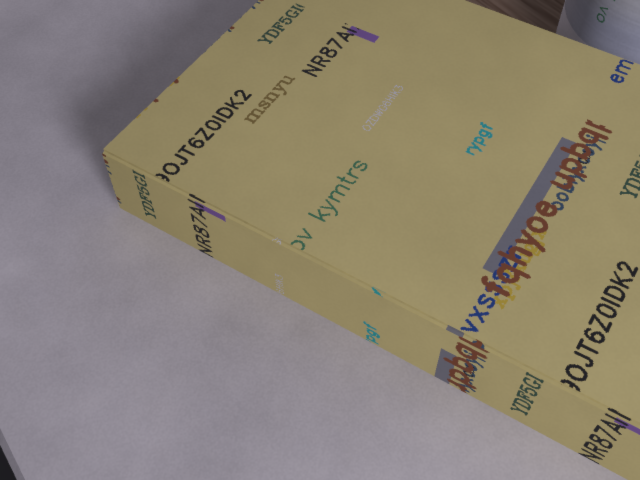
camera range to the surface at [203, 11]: 0.321 meters
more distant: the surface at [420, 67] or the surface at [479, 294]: the surface at [420, 67]
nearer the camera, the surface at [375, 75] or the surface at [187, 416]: the surface at [187, 416]
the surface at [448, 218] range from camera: 0.225 meters
